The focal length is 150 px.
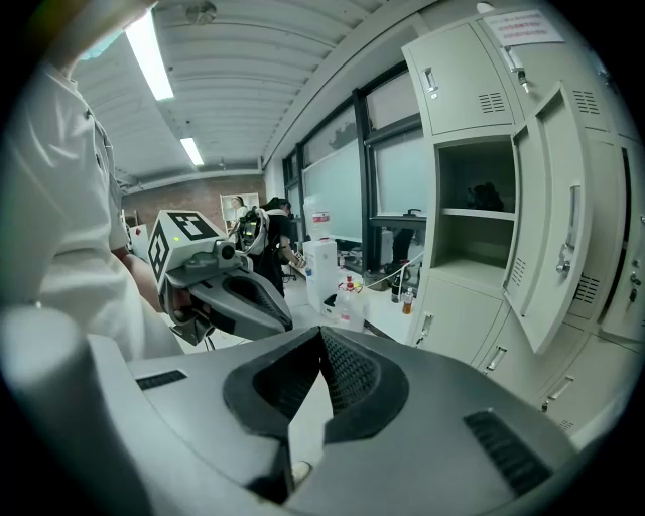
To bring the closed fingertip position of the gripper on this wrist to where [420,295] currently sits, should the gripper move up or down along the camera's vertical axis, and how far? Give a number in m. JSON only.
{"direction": "down", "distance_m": 0.103}

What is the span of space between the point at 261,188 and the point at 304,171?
1948 mm

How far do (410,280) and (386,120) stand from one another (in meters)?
1.65

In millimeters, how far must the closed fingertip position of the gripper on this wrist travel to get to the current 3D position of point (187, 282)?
127

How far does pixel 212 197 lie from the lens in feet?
11.14

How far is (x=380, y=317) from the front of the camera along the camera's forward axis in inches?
51.83

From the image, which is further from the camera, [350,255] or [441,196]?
[350,255]

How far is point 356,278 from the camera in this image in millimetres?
1811

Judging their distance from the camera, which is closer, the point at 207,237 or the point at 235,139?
the point at 207,237

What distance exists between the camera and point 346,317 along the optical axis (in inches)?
54.49

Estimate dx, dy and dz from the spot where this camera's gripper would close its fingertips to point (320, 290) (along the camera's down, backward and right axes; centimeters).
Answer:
(33.9, -157.2, -2.6)

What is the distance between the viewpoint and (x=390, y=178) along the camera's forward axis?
4.317ft

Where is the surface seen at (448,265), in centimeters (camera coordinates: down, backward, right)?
(3.8, -49.1, 48.4)

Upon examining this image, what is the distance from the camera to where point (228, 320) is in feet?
0.39

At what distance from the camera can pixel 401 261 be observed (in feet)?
5.12

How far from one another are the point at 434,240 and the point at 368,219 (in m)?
1.17

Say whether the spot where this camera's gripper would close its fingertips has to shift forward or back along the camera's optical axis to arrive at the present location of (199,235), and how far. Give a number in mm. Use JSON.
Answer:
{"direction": "forward", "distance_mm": 37}

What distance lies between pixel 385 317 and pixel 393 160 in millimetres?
1467

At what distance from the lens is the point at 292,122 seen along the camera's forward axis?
1.96m

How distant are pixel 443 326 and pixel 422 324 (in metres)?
0.09

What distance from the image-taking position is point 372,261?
68.37 inches

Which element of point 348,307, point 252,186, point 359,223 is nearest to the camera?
point 348,307

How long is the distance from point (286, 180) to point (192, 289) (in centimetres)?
400.9

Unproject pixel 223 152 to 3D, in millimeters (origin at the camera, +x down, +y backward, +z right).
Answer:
(-2423, -2777, -2360)

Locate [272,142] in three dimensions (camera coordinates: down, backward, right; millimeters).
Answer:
(-2459, -2762, -1111)

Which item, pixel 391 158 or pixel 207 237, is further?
pixel 391 158

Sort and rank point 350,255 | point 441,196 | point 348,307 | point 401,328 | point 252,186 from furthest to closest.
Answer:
point 252,186, point 350,255, point 348,307, point 401,328, point 441,196
